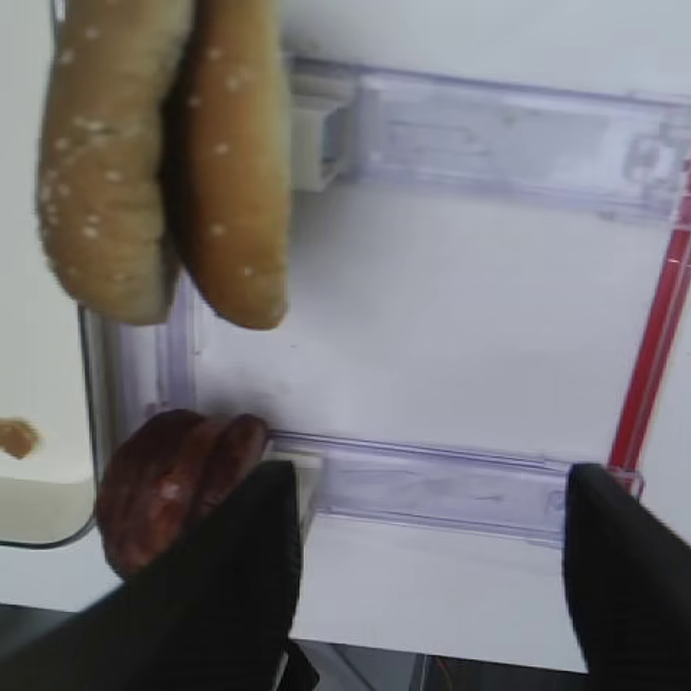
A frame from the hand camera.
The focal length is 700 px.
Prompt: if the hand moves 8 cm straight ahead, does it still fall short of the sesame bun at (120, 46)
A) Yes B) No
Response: B) No

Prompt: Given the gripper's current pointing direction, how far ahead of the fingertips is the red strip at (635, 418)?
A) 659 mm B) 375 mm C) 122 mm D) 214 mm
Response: C) 122 mm

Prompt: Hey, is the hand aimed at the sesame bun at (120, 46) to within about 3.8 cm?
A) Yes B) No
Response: B) No

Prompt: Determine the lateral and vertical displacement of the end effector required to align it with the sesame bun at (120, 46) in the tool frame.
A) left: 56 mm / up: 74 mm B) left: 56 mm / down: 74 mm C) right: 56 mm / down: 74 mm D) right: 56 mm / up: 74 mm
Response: A) left: 56 mm / up: 74 mm

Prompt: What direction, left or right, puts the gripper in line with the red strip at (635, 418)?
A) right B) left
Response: A) right

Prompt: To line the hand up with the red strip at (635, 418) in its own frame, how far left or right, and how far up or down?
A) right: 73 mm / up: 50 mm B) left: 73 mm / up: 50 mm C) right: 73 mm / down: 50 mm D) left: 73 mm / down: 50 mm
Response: C) right: 73 mm / down: 50 mm

